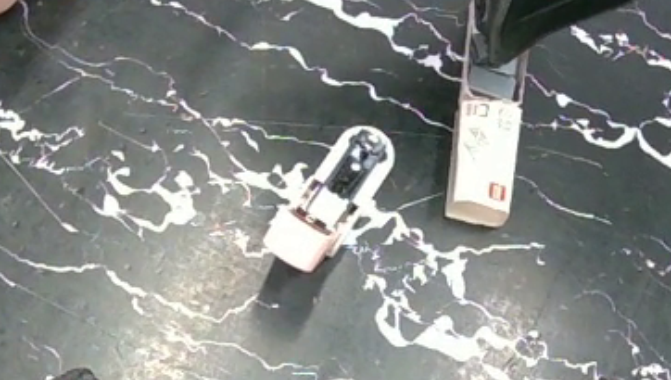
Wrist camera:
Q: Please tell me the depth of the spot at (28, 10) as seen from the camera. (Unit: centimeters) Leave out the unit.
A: 38.1
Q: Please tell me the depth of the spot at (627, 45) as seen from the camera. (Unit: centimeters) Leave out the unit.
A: 43.1
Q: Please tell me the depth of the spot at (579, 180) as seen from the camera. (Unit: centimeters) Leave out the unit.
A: 39.8
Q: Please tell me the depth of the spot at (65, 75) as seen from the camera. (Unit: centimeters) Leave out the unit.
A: 37.2
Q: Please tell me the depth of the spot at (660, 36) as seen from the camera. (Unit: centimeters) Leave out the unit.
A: 43.7
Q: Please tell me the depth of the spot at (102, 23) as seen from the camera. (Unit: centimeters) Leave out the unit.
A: 38.5
